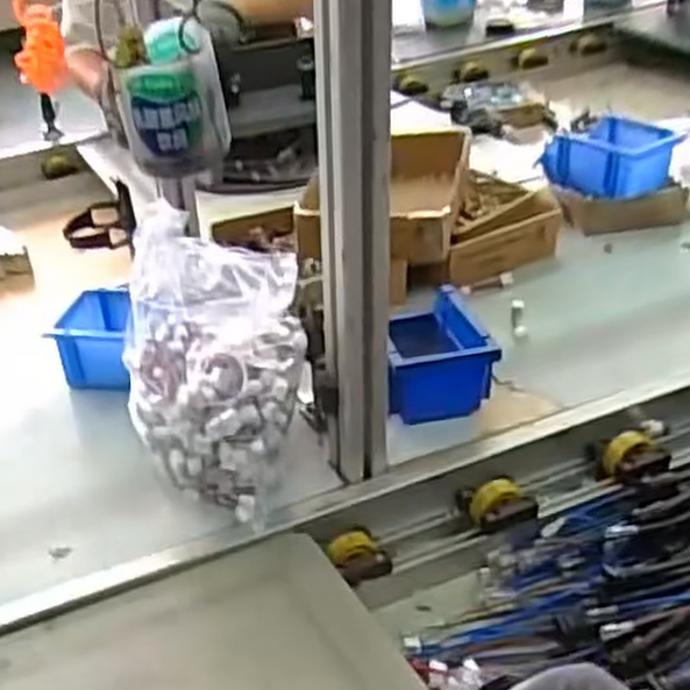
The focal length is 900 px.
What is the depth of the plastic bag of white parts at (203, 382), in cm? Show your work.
Edge pixels: (279, 252), (242, 523)
Actual span ≈ 23.8 cm
Span in pixels = √((279 − 242)² + (523 − 252)²) = 274 px
Depth = focal length × actual span / span in pixels = 900 × 23.8 / 274 = 78.2 cm
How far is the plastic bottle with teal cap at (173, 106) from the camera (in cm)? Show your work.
Edge pixels: (156, 21), (189, 176)
Actual span ≈ 9.7 cm
Span in pixels = √((189 − 156)² + (176 − 21)²) = 158 px
Depth = focal length × actual span / span in pixels = 900 × 9.7 / 158 = 55.3 cm
